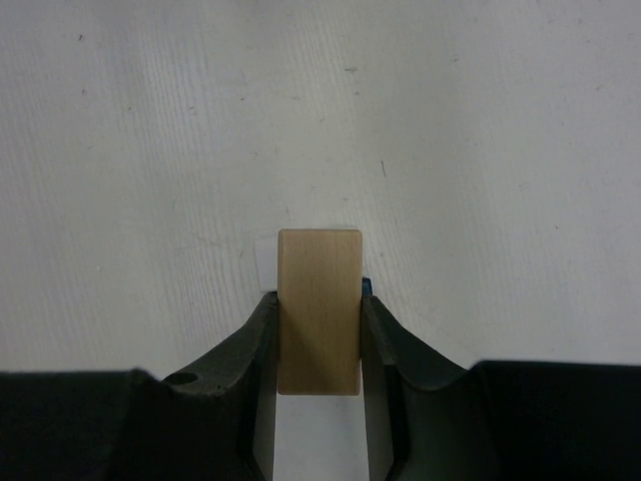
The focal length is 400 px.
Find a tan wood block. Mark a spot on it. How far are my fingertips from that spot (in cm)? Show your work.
Where the fingertips would meet: pixel (324, 294), depth ≈ 14.9 cm
Tan wood block: pixel (318, 261), depth ≈ 13.6 cm
Ahead = object depth − fingertip depth = 13.6 − 14.9 = -1.3 cm
Right of the fingertips ≈ -0.2 cm
Down from the fingertips ≈ -1.3 cm
Straight-line distance = √(ahead² + right² + down²) = √((-1.3)² + (-0.2)² + (-1.3)²) = 1.8 cm
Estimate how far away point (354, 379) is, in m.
0.13
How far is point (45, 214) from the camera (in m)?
0.22
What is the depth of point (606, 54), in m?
0.24
